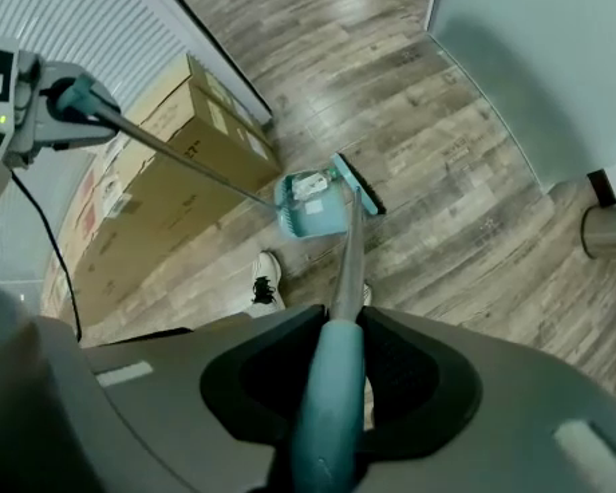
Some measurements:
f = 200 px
Query: Where in the image can you see the teal dustpan?
Result: x=315, y=216
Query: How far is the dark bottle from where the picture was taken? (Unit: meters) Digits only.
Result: dark bottle not visible
Query: Can you tell how far point x=457, y=208 is from the camera? (Unit: meters) Digits only.
Result: 0.581
